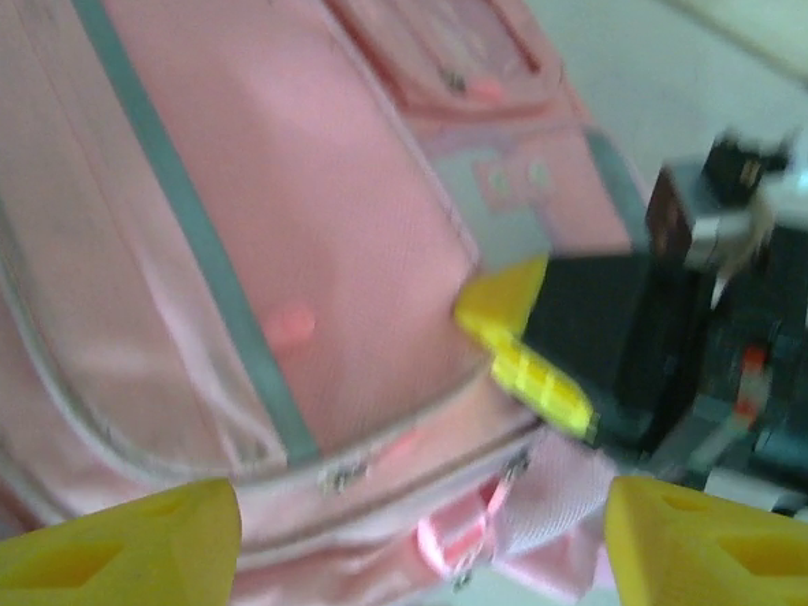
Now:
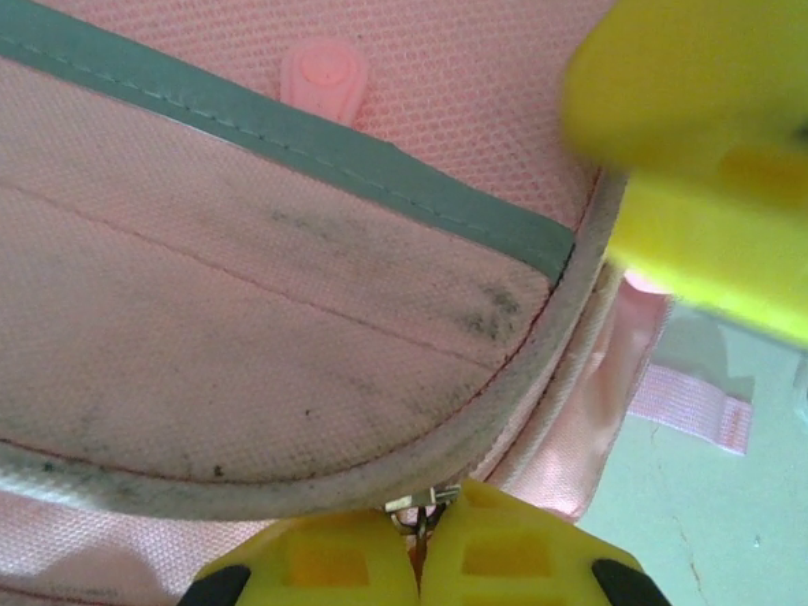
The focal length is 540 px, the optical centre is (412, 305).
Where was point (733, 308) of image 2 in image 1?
moved
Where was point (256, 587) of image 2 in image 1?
on the gripper
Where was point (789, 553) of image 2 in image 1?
out of view
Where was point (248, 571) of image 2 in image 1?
on the gripper
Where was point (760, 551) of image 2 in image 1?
out of view
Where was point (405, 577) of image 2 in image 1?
on the gripper
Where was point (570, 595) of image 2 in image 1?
on the gripper
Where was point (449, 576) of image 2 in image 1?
on the gripper
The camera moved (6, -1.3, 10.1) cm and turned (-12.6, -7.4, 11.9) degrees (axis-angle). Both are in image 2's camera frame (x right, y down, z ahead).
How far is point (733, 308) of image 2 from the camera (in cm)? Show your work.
Same point in image 1: it moved, so can't triangulate
Depth by eye ≈ 11.0 cm
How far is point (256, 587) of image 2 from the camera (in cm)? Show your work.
Same point in image 1: it moves with the camera, so can't triangulate
Depth by eye ≈ 6.0 cm
